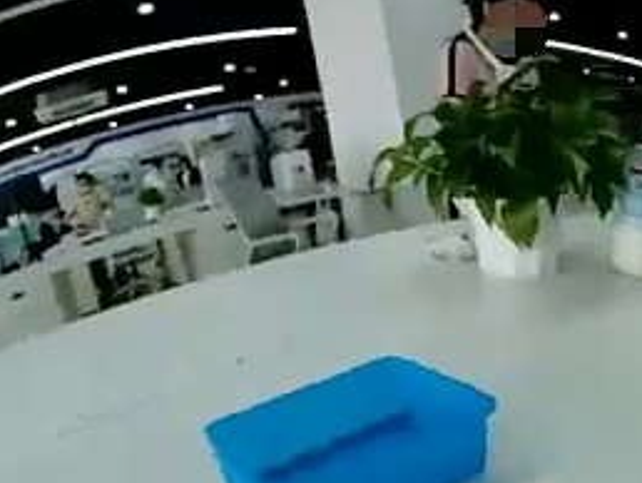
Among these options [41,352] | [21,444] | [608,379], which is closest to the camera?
[608,379]

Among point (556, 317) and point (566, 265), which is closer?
point (556, 317)

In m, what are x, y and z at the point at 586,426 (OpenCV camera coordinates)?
(0.194, 0.120, 0.328)

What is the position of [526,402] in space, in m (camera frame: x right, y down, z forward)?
(0.163, 0.117, 0.376)

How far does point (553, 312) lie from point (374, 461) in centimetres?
34.1

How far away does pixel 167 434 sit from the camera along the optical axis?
43.8 cm

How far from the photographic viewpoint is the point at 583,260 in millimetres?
691

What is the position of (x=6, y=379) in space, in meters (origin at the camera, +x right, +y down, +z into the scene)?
(-0.505, 0.186, 0.714)

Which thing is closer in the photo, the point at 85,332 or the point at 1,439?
the point at 1,439

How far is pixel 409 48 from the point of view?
2.62 m

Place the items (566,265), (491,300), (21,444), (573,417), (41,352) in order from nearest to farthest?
(573,417), (21,444), (491,300), (566,265), (41,352)

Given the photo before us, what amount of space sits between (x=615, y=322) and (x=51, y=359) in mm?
788

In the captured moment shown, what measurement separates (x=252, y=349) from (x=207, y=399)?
0.351 feet

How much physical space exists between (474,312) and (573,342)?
0.13 meters

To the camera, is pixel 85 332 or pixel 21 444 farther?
pixel 85 332

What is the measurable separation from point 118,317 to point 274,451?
60.6cm

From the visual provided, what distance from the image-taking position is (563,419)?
0.34 m

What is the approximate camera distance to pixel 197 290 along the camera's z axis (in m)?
0.92

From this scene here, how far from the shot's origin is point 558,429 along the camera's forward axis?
33.3 centimetres

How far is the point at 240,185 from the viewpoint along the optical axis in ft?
8.87

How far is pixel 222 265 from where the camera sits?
269.7 cm

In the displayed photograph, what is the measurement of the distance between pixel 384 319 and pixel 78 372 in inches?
16.63

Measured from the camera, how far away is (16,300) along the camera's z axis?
2328mm
